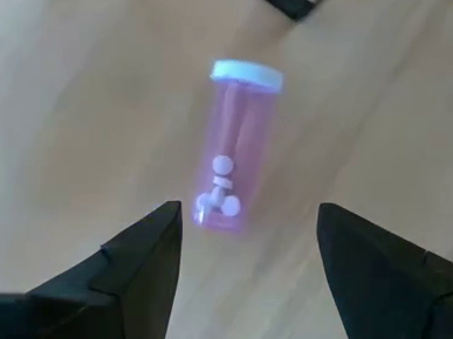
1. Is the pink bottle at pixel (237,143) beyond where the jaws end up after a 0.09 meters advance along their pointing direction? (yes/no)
No.
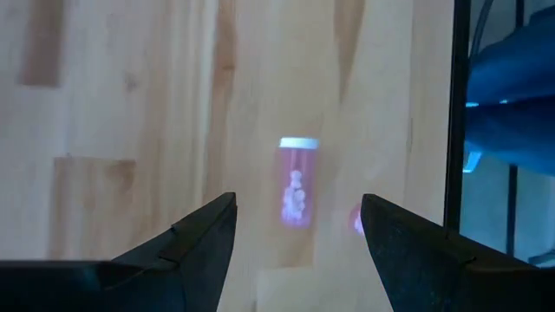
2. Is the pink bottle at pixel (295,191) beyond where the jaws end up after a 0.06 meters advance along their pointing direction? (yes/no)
Yes.
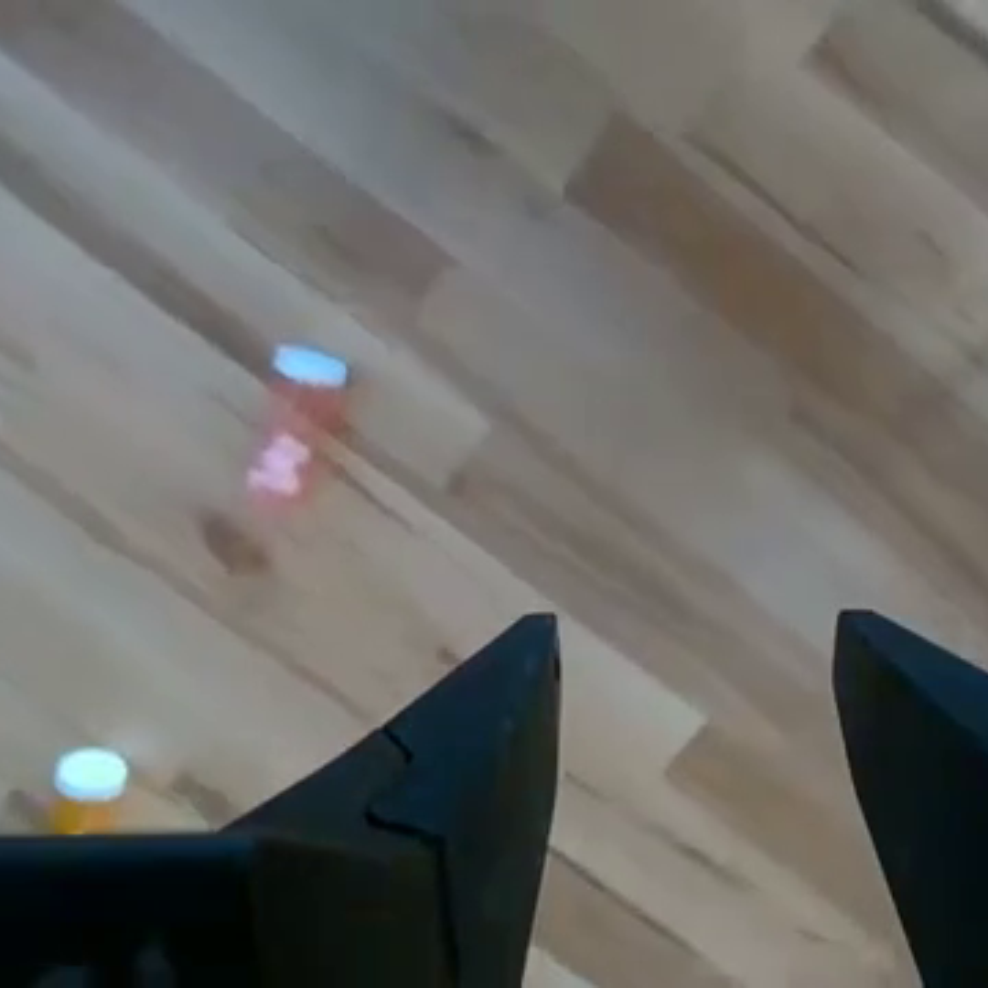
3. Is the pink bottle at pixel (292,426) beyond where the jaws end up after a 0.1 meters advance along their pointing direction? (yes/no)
Yes.
